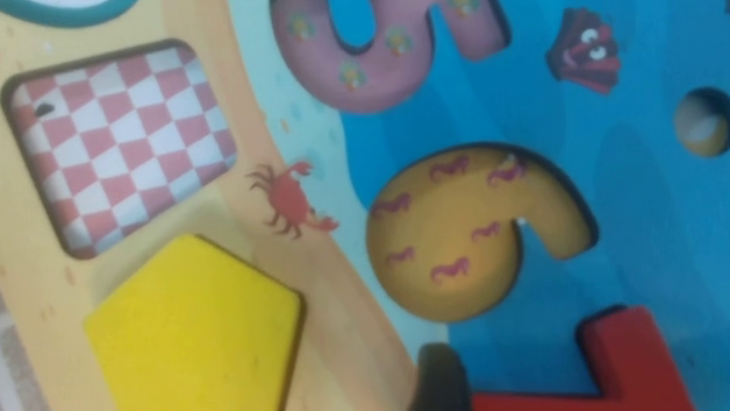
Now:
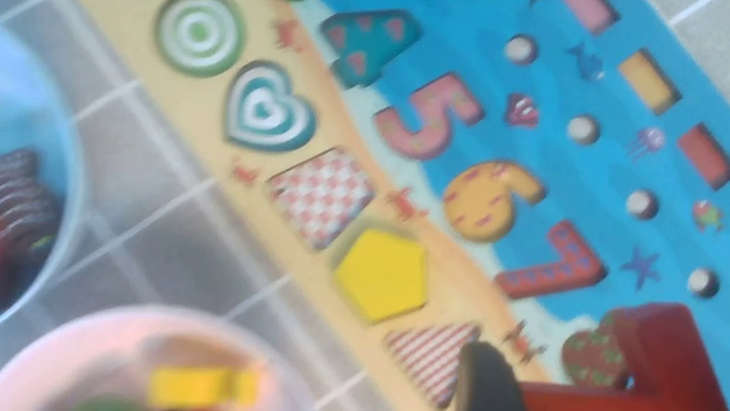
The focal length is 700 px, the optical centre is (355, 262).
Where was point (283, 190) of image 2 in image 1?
[49, 109]
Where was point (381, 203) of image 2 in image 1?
[243, 183]
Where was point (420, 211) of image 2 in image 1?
[321, 218]
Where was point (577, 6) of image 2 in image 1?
out of view
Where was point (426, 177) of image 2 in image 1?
[350, 149]
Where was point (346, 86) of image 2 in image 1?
out of view
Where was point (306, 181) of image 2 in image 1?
[101, 101]
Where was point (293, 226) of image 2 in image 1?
[51, 191]
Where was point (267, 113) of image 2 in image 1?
out of view
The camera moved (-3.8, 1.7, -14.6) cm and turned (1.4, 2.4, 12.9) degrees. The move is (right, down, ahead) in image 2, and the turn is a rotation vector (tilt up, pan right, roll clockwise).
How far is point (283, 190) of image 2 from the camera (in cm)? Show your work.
Match in image 1: (49, 109)
Lens distortion: small
With the camera's turn undone = (49, 109) rotated by (-1.4, -2.4, -12.9) degrees = (-10, 200)
Parallax in x = -10 - 283 = -293 px
Pixels from centre = -10 - 355 = -365 px
Depth = (focal length * move right - pixels from centre * move ahead) / parallax = (700 * (-3.8) - (-365) * (-14.6)) / (-293) = (-2660 - 5329) / (-293) = -7989 / (-293) = 27.3 cm
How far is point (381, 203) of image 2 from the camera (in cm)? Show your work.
Match in image 1: (243, 183)
Lens distortion: small
With the camera's turn undone = (243, 183) rotated by (-1.4, -2.4, -12.9) degrees = (200, 230)
Parallax in x = 200 - 381 = -181 px
Pixels from centre = 200 - 355 = -155 px
Depth = (focal length * move right - pixels from centre * move ahead) / parallax = (700 * (-3.8) - (-155) * (-14.6)) / (-181) = (-2660 - 2263) / (-181) = -4923 / (-181) = 27.2 cm
